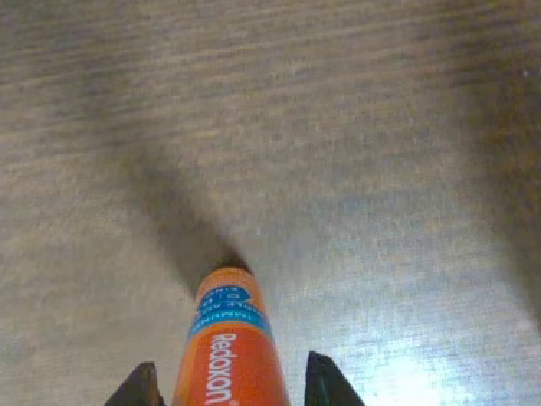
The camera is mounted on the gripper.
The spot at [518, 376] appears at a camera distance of 9 inches.
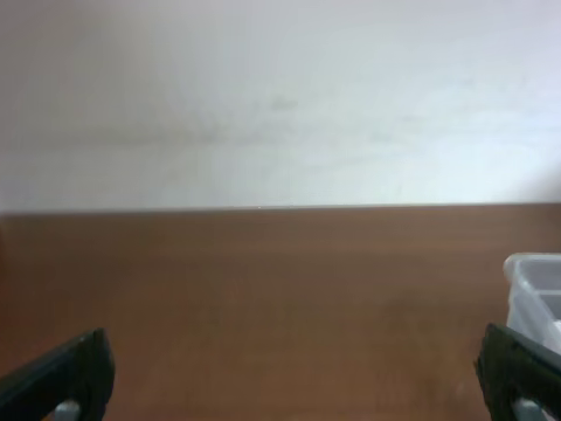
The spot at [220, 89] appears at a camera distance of 23 inches.
